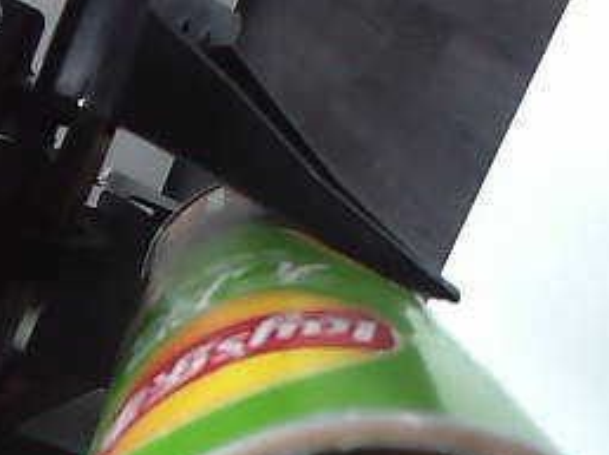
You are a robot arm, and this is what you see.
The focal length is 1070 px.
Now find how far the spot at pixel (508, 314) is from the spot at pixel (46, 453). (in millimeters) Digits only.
343
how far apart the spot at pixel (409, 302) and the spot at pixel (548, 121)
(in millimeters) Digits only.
402
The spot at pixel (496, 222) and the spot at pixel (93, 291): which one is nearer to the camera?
spot at pixel (93, 291)
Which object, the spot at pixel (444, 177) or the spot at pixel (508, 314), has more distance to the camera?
spot at pixel (444, 177)
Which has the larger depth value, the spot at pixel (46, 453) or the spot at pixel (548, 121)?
spot at pixel (548, 121)
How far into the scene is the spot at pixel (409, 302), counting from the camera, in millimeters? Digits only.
171
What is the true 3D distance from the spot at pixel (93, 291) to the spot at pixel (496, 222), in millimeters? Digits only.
360
